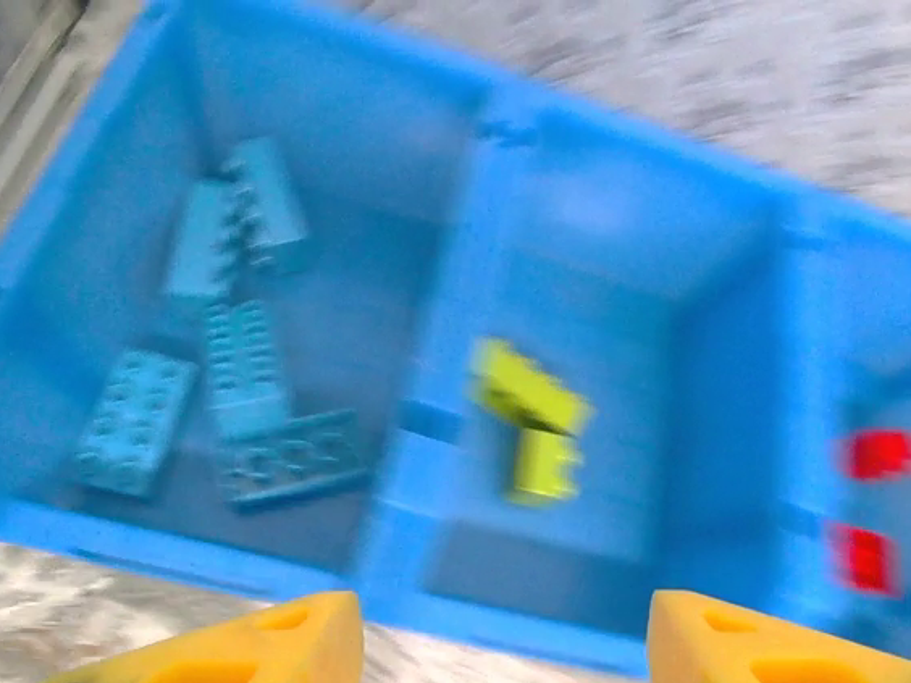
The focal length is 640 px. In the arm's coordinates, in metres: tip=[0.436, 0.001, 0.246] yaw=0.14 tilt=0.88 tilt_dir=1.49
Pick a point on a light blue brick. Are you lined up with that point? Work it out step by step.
Light blue brick: pixel (267, 210)
Where the gripper would land if it went straight down: (377, 650)
Error right in the image ≈ -0.074 m
Error up in the image ≈ 0.203 m
Image right, in the arm's axes = (cos(yaw), sin(yaw)) = (cos(0.14), sin(0.14)) = (0.990, 0.140)
Image up, in the arm's axes = (-sin(yaw), cos(yaw)) = (-0.140, 0.990)
Move = error right · image right + error up · image up = -0.074 · (0.990, 0.140) + 0.203 · (-0.140, 0.990) = (-0.102, 0.191) m
New position = tip + move = (0.436, 0.001) + (-0.102, 0.191) = (0.334, 0.192) m
Distance to move = √((-0.102)² + 0.191²) = 0.217 m
Lined up (within 0.02 m)? 0.217 ≥ 0.02, so no
